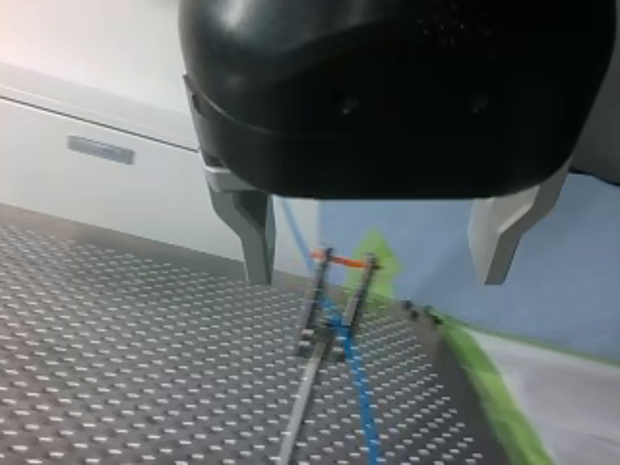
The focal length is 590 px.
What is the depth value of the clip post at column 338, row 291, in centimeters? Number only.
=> 72.2
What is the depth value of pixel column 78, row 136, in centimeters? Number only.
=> 109.8
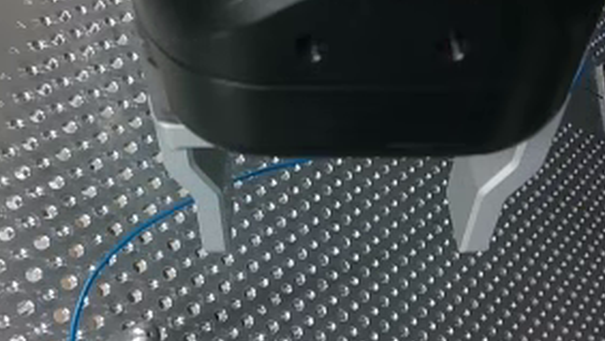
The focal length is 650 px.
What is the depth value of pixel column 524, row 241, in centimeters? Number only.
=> 63.8
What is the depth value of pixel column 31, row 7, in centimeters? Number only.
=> 43.6
